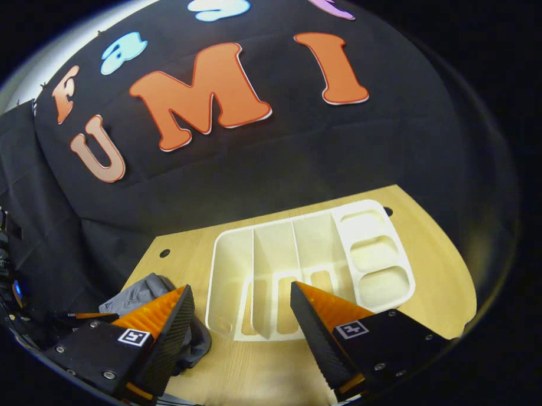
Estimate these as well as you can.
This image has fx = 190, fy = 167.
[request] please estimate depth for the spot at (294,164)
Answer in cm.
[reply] approx. 57.4 centimetres
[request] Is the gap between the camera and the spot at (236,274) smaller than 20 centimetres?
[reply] no
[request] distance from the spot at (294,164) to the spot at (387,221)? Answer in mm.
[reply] approx. 362 millimetres
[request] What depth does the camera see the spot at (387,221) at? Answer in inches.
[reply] approx. 11.0 inches
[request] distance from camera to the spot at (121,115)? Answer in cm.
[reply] approx. 39.9 centimetres
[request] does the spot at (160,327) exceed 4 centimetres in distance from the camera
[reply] yes
